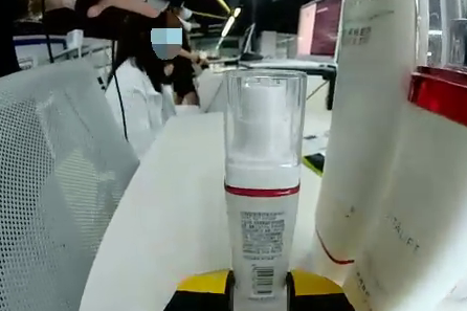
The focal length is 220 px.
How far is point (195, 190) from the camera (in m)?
0.223
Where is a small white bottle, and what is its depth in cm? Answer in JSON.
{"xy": [266, 101], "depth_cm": 6.3}
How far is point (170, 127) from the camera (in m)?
0.428
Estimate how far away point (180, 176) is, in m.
0.248
